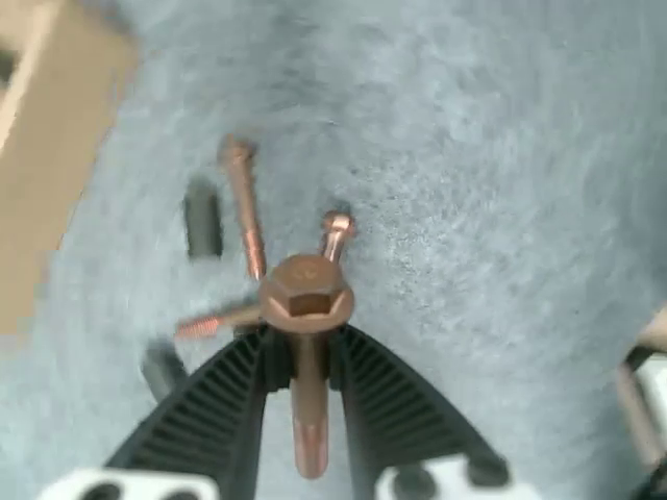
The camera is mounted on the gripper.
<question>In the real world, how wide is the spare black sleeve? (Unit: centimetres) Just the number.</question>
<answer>1.8</answer>
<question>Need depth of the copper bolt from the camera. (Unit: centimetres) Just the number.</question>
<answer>10.2</answer>
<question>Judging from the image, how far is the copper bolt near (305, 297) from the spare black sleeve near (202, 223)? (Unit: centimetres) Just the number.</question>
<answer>15.7</answer>
